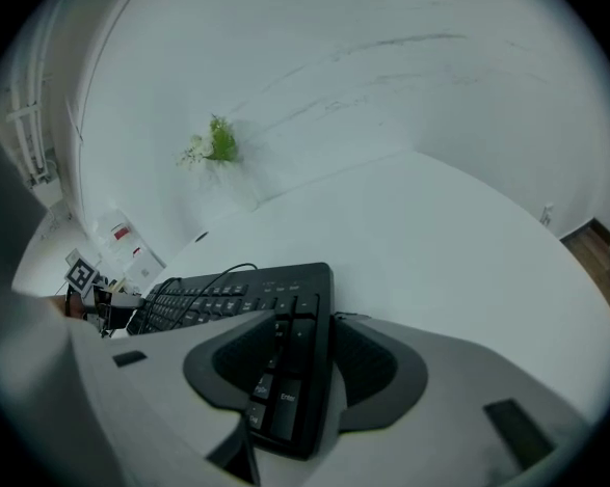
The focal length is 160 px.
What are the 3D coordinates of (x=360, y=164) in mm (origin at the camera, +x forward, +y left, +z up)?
(414, -162, 230)

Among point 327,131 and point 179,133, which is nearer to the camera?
point 327,131

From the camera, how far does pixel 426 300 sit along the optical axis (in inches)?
4.06

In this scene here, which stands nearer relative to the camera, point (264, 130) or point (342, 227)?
point (342, 227)

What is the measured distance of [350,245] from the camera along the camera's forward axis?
0.628ft

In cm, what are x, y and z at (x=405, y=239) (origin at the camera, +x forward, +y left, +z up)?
(15.8, -11.2, 0.4)

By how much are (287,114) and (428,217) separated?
1.426 ft

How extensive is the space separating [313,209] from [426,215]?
206 millimetres

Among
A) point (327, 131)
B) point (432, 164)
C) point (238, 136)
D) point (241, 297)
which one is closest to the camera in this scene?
point (241, 297)

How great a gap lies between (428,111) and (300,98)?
0.352 metres

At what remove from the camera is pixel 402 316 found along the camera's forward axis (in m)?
0.105

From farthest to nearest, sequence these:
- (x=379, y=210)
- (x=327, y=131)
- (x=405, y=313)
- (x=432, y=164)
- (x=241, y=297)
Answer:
(x=327, y=131)
(x=432, y=164)
(x=379, y=210)
(x=241, y=297)
(x=405, y=313)

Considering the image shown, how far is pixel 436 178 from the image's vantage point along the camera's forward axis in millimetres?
213

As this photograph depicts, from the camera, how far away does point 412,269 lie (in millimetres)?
129

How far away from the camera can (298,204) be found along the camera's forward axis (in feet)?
1.226

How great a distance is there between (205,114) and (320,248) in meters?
0.585

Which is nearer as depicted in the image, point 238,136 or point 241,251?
point 241,251

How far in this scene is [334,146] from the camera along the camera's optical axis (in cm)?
39.8

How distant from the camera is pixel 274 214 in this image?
0.391 metres

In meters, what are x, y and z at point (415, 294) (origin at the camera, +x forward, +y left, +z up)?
(0.112, -0.091, -0.043)

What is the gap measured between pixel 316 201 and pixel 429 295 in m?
0.280

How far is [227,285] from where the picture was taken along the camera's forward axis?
5.89 inches

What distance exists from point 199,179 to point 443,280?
0.756 metres
